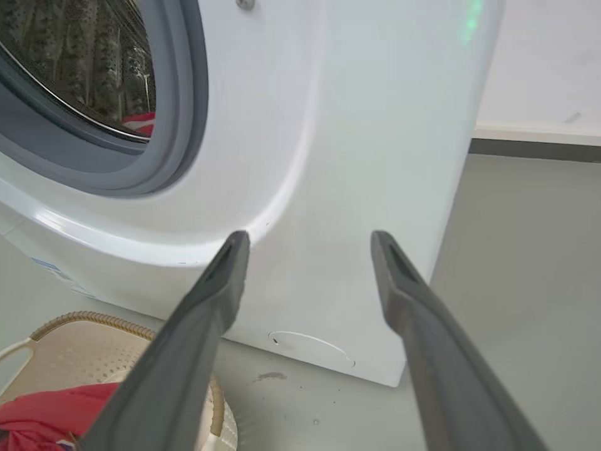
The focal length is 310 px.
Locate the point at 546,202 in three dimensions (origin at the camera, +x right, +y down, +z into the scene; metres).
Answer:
(0.503, -0.048, 0.615)

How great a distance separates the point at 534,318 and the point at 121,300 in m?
0.66

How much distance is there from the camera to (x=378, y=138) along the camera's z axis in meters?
0.14

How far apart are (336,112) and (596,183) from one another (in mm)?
781

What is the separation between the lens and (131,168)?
0.843 feet

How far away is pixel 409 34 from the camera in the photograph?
0.11 metres

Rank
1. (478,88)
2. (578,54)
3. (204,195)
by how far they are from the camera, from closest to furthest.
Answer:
(478,88)
(204,195)
(578,54)

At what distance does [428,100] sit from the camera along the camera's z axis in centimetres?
12.4

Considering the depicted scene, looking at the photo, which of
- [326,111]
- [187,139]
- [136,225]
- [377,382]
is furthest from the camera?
[377,382]

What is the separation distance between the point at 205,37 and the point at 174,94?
0.138 ft

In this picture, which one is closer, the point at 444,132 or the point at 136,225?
the point at 444,132

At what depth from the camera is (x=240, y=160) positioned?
211 mm

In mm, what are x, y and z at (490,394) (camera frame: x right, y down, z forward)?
(36, 32, 57)

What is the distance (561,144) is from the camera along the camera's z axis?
659 millimetres

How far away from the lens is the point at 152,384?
0.06 metres

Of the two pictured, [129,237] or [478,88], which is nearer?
[478,88]

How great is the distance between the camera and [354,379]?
451 millimetres

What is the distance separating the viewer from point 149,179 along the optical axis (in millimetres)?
257

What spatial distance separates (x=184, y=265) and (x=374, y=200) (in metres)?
0.23

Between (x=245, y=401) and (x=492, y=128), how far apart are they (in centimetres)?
74.7

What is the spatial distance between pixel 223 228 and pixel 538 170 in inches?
29.06

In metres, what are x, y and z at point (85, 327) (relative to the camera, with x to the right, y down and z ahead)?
(-0.295, 0.139, 0.420)

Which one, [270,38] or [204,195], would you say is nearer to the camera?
[270,38]
